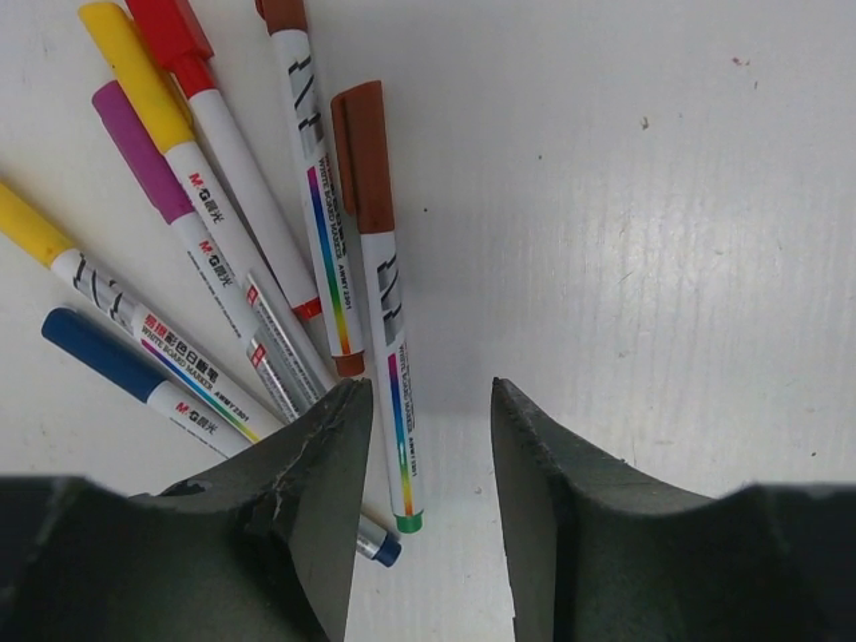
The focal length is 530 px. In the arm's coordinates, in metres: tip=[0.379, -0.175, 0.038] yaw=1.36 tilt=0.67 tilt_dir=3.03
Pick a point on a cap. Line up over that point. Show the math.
Cap: at (153, 173)
Spot straight below the gripper: (434, 369)
Offset right in the picture ≈ -0.084 m
Offset up in the picture ≈ 0.061 m
Picture right, in the arm's axes = (cos(yaw), sin(yaw)) = (cos(1.36), sin(1.36)) = (0.209, 0.978)
Picture up, in the arm's axes = (-sin(yaw), cos(yaw)) = (-0.978, 0.209)
Move = offset right × picture right + offset up × picture up = -0.084 × (0.209, 0.978) + 0.061 × (-0.978, 0.209) = (-0.077, -0.069) m
New position = tip + move = (0.379, -0.175) + (-0.077, -0.069) = (0.302, -0.244) m
Distance to move = √((-0.077)² + (-0.069)²) = 0.103 m
Lined up before moving (within 0.02 m)? 0.103 ≥ 0.02, so no
